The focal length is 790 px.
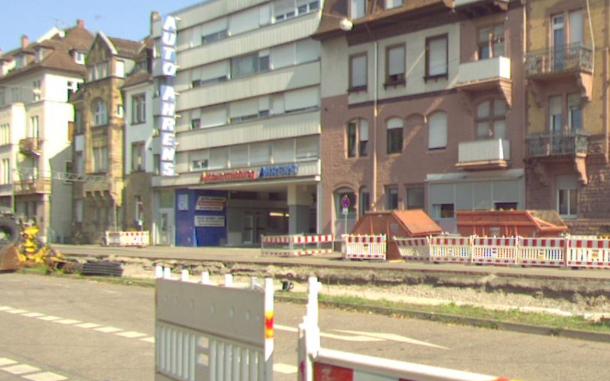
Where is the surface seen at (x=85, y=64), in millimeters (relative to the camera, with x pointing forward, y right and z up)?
(68486, -16937, 9689)

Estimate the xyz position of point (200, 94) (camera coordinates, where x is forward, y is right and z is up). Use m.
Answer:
(55.88, -6.68, 6.24)

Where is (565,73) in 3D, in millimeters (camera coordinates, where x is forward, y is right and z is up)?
(30988, 10534, 4700)

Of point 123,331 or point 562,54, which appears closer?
point 123,331

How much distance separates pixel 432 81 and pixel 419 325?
1146 inches

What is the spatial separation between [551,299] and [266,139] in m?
32.5

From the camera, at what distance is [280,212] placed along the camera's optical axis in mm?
60732

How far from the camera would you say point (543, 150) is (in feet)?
107

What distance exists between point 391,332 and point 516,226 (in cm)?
1979

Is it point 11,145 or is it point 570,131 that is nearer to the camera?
point 570,131

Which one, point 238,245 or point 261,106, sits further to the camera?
point 238,245

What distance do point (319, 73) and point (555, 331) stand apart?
123 ft

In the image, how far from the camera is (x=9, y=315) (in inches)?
550

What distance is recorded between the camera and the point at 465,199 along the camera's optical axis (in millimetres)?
36426

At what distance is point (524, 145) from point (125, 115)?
3882 cm

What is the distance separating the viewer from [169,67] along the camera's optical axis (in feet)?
195

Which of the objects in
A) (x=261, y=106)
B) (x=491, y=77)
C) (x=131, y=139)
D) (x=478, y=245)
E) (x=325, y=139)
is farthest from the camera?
(x=131, y=139)

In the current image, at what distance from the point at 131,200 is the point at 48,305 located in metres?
49.2

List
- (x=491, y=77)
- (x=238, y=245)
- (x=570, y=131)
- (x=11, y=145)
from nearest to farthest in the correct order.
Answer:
1. (x=570, y=131)
2. (x=491, y=77)
3. (x=238, y=245)
4. (x=11, y=145)

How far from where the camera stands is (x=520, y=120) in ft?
111

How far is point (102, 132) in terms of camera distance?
65824 millimetres

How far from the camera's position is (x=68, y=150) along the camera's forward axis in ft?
259

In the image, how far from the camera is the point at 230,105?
53.2 metres
